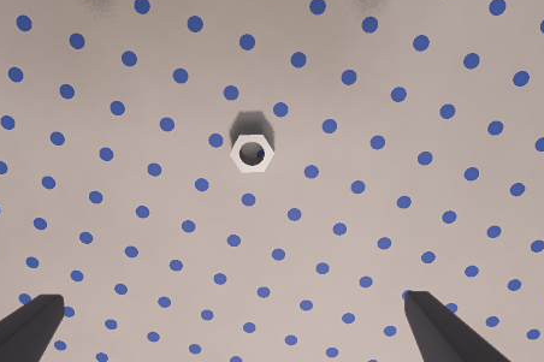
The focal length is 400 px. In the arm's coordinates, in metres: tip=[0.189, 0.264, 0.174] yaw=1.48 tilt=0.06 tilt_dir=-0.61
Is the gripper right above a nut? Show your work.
Nut: pixel (252, 162)
Spot straight below the gripper: (252, 181)
Offset right in the picture ≈ 0.001 m
Offset up in the picture ≈ 0.013 m
Picture right, in the arm's axes = (cos(yaw), sin(yaw)) = (cos(1.48), sin(1.48)) = (0.091, 0.996)
Picture up, in the arm's axes = (-sin(yaw), cos(yaw)) = (-0.996, 0.091)
Move = offset right × picture right + offset up × picture up = 0.001 × (0.091, 0.996) + 0.013 × (-0.996, 0.091) = (-0.013, 0.002) m
Goal = tip + move = (0.189, 0.264) + (-0.013, 0.002) = (0.176, 0.266) m
Distance to move = √((-0.013)² + 0.002²) = 0.013 m
Lined up (within 0.02 m)? 0.013 < 0.02, so yes
